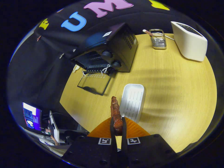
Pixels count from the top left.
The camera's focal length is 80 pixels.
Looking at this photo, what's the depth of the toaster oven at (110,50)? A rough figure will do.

approx. 9 in

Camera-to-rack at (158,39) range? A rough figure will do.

approx. 10 in

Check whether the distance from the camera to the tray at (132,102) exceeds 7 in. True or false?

true

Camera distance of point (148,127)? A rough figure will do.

approx. 8 in

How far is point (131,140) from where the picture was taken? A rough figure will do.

approx. 2 in

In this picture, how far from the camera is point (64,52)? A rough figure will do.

approx. 38 in

